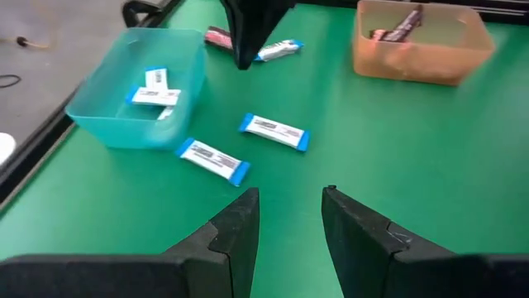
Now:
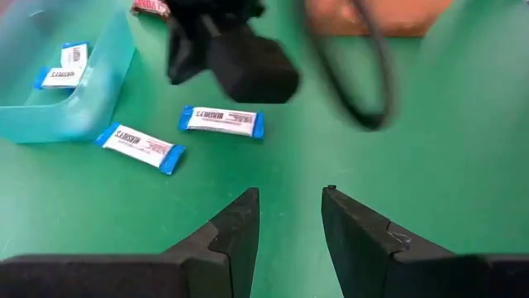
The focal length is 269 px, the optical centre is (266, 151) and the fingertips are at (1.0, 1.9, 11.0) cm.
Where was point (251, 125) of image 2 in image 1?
[298, 139]
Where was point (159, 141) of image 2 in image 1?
[228, 157]
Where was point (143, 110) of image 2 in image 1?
[212, 128]
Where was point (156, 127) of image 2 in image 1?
[224, 143]
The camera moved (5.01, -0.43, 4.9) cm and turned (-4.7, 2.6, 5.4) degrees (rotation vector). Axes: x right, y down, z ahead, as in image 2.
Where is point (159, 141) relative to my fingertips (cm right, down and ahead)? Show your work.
In image 1: (228, 157)
Lens distortion: small
Without the rotation = (228, 157) rotated by (4.7, -2.6, -5.4) degrees = (215, 139)
Shift in x = 215 − 159 = 56 px
Pixels from centre = 215 − 266 = -51 px
Depth = (focal length × move right − pixels from centre × move ahead) ÷ shift = (269 × 5.01 − (-51) × 4.9) ÷ 56 = (1347.69 − (-249.9)) ÷ 56 = 1597.59 ÷ 56 = 28.5 cm
Right of the camera = (x − centre x) × depth ÷ focal length = (159 − 266) × 28.5 ÷ 269 = -11.3 cm
Down from the camera = (y − centre y) × depth ÷ focal length = (141 − 151) × 28.5 ÷ 269 = -1.1 cm
Offset = (right, down, depth) − fingertips = (-11.3, -1.1, 28.5) − (1.0, 1.9, 11.0) = (-12.3, -3.0, 17.5) cm
Between the fingers? no
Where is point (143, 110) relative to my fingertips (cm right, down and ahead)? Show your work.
In image 1: (212, 128)
Lens distortion: small
Without the rotation = (212, 128) rotated by (4.7, -2.6, -5.4) degrees = (196, 111)
Shift in x = 196 − 143 = 53 px
Pixels from centre = 196 − 266 = -70 px
Depth = (focal length × move right − pixels from centre × move ahead) ÷ shift = (269 × 5.01 − (-70) × 4.9) ÷ 53 = (1347.69 − (-343)) ÷ 53 = 1690.69 ÷ 53 = 31.9 cm
Right of the camera ≈ -14.8 cm
Down from the camera ≈ -4.9 cm
Offset = (right, down, depth) − fingertips = (-14.8, -4.9, 31.9) − (1.0, 1.9, 11.0) = (-15.8, -6.8, 20.9) cm
Between the fingers? no
